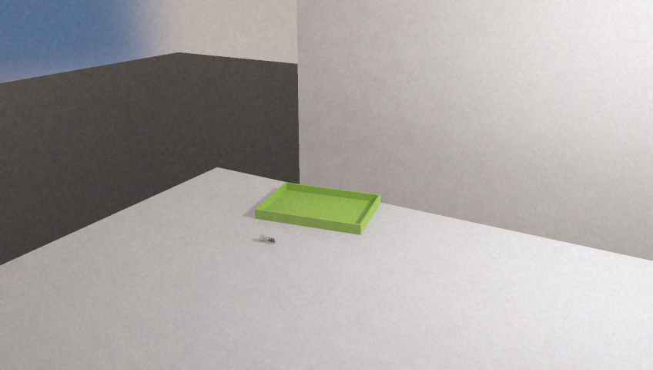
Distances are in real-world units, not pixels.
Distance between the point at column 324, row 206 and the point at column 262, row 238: 14.0 centimeters
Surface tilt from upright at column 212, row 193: 90°
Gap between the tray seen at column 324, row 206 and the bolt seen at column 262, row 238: 5.6 centimeters
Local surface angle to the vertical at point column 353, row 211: 90°
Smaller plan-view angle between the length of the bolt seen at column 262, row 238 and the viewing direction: 67°
